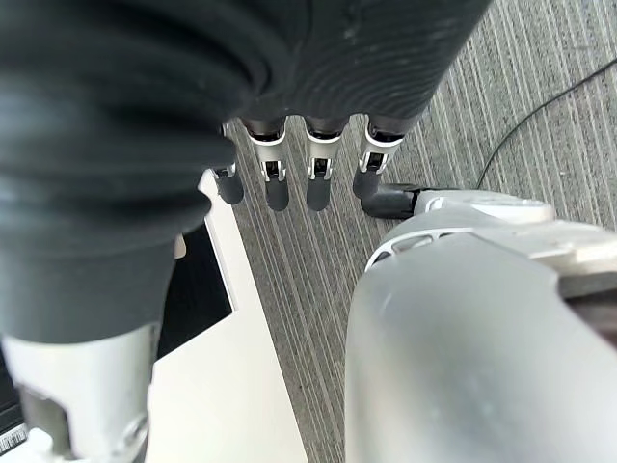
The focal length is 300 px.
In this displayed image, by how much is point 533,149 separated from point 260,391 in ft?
2.274

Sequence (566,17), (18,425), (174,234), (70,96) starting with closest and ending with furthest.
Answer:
(70,96)
(174,234)
(18,425)
(566,17)

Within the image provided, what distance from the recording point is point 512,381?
0.104 m

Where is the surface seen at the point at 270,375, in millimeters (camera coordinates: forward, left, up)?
(703, 52, -300)

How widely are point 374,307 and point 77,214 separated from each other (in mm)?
143

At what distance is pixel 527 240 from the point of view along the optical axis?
0.177 m

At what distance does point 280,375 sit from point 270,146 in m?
0.691

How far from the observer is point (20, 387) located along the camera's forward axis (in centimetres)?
7.7

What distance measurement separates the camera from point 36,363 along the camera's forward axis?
7.3 cm

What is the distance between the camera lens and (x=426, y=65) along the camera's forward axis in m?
0.067

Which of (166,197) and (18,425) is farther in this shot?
(18,425)

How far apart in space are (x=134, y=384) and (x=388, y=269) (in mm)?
139

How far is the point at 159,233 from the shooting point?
0.058 meters

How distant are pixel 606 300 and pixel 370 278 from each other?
0.110 meters

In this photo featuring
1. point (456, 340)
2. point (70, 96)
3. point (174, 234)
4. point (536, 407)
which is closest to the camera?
point (70, 96)

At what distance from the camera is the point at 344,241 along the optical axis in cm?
64.5

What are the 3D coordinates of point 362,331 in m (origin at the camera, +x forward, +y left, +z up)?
(0.159, -0.037, -0.045)

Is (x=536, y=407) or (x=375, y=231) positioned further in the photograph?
(x=375, y=231)

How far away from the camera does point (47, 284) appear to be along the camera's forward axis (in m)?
0.064

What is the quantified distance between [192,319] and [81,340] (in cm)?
47.0

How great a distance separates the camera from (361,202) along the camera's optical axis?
61.8 cm

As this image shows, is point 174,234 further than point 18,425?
No

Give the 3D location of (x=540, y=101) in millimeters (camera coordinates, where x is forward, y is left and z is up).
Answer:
(512, -420, 244)
